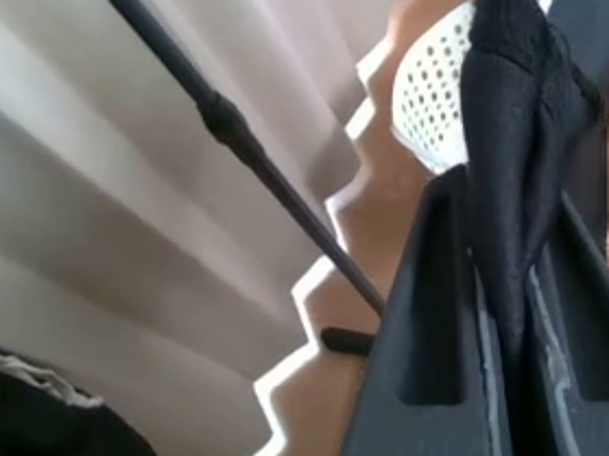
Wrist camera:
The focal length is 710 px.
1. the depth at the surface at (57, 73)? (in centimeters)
83.7
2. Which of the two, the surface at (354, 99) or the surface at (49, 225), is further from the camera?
surface at (354, 99)
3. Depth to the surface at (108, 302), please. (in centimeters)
96.6
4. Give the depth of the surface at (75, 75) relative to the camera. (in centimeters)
85.3
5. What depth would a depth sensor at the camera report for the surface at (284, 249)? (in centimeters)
130.3
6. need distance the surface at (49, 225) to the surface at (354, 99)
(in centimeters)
71.2
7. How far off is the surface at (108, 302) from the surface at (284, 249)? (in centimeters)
40.3
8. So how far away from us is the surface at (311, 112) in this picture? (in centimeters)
124.2
